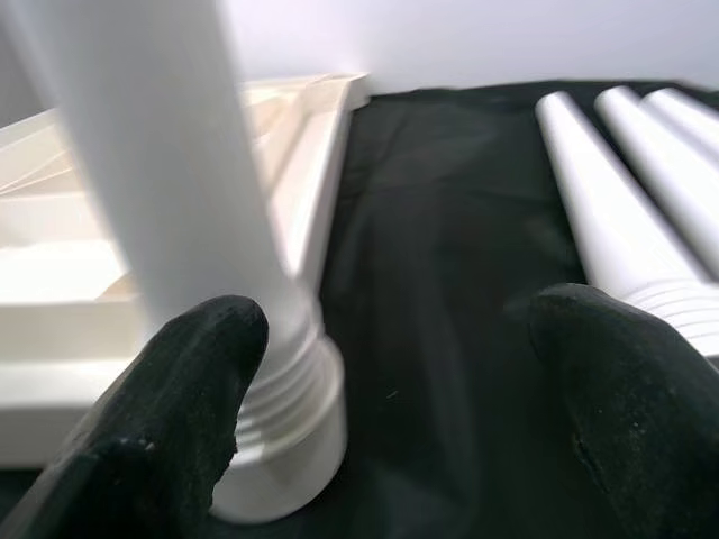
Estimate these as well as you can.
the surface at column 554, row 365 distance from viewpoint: 9.2 cm
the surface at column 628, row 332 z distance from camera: 7.0 cm
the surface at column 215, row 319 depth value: 8.1 cm
